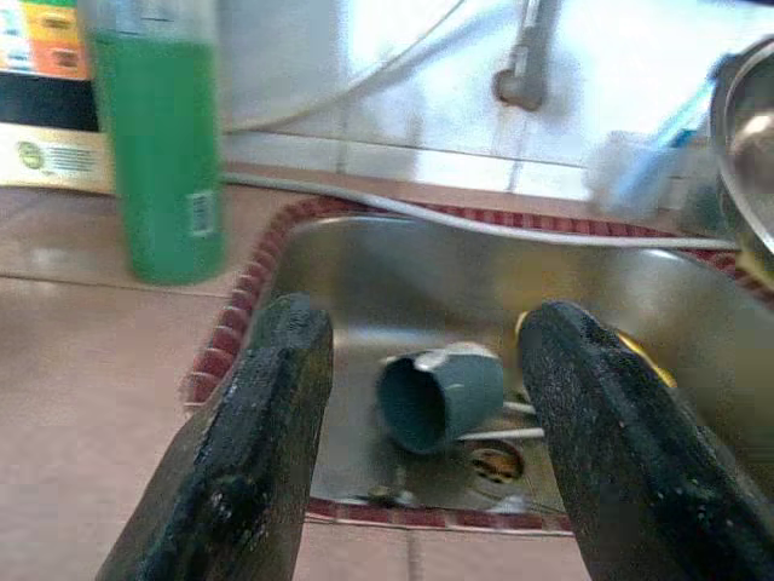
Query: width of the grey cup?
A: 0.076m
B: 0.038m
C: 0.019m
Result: A: 0.076m
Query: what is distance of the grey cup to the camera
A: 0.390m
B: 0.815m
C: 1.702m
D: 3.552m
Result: A: 0.390m
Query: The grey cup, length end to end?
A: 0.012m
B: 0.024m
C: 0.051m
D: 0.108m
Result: D: 0.108m
